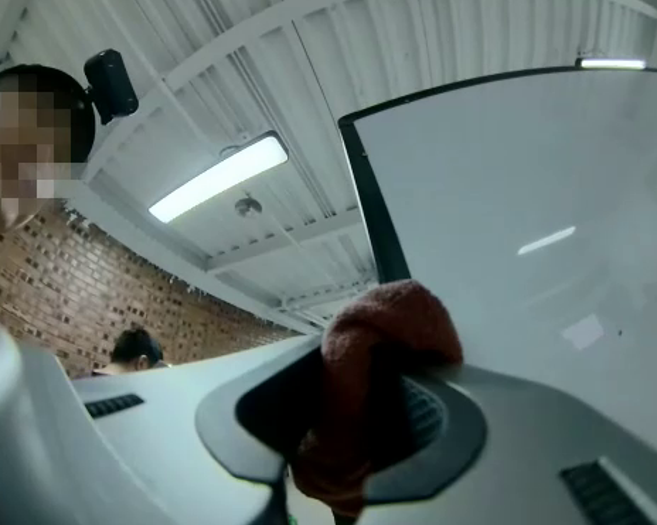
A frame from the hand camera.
From the viewpoint of this photo, the spot at x=245, y=203 is 1.40 metres away.
The Euclidean distance from the spot at x=448, y=44 to the spot at x=200, y=123 measures 1.72 metres.
From the spot at x=281, y=237 to the spot at x=245, y=203 it is 0.87 metres.
The depth of the spot at x=367, y=135 is 0.24 metres.
